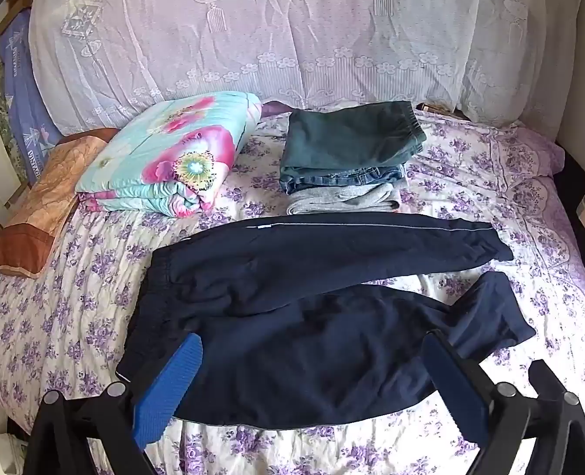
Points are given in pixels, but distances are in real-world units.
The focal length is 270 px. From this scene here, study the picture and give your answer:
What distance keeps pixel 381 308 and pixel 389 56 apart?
0.633 m

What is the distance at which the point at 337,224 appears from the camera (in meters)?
0.511

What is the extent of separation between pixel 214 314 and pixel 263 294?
0.299ft

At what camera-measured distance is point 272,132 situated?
752 millimetres

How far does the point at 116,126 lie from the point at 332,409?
1079 mm

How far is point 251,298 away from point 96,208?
20.91 inches

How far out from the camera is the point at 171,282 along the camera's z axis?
454 millimetres

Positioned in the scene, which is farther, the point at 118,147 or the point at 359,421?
the point at 118,147

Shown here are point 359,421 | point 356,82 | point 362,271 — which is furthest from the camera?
point 356,82

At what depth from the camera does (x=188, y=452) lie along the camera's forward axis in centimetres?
28.8

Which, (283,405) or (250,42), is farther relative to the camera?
(250,42)

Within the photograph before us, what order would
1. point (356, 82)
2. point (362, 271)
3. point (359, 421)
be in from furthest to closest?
point (356, 82)
point (362, 271)
point (359, 421)

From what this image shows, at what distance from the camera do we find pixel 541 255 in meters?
0.427

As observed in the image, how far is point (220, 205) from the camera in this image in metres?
0.578

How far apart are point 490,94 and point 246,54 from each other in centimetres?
72.7

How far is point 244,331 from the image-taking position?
402mm

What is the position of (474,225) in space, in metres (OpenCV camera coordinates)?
(0.405, -0.033, 0.497)

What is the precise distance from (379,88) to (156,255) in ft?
2.295

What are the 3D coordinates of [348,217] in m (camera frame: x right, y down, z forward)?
(0.108, -0.039, 0.509)

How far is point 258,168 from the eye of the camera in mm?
656

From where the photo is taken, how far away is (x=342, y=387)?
34.2 cm

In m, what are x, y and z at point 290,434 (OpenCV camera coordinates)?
(-0.008, 0.285, 0.312)
